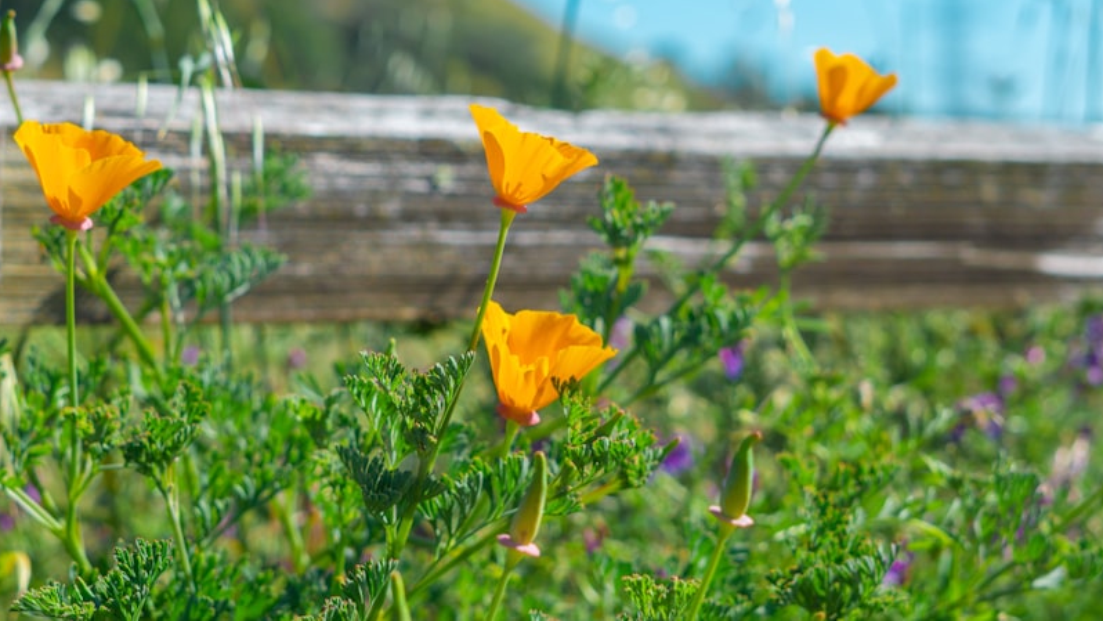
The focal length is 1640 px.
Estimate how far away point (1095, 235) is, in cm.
94.6
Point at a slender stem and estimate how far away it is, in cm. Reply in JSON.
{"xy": [452, 399], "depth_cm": 47.3}
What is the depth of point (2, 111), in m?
0.645
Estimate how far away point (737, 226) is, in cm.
78.6
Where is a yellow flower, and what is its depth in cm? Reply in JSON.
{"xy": [80, 168], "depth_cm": 47.8}
